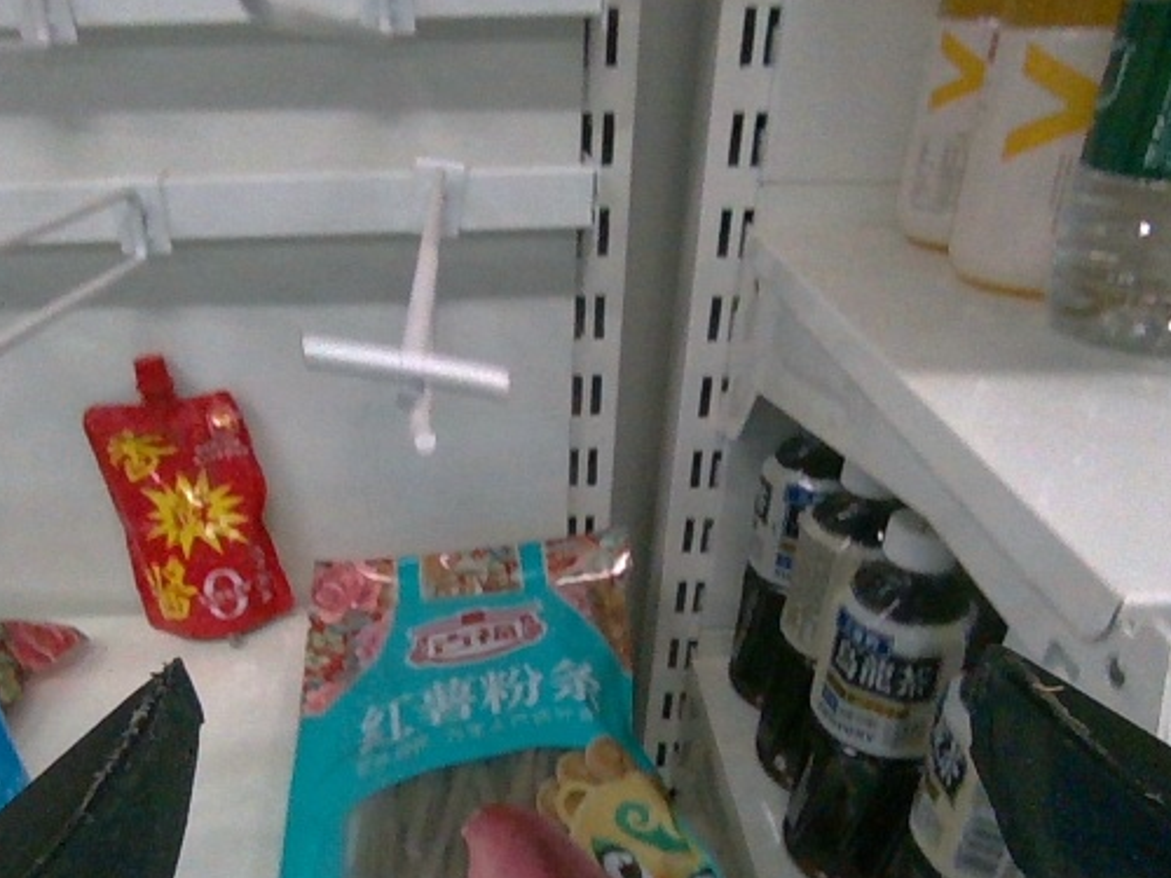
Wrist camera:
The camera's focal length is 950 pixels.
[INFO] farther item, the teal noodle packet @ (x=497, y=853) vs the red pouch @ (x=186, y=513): red pouch
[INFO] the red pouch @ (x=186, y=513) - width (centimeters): 8.8
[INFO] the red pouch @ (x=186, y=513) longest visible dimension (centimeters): 17.4
